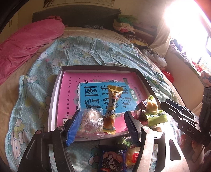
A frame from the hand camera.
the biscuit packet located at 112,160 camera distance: 4.3 inches.
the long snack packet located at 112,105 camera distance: 6.8 inches.
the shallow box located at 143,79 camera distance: 11.4 inches.
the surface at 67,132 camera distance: 2.7 inches.
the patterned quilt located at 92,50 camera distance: 17.7 inches.
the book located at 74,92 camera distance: 8.7 inches.
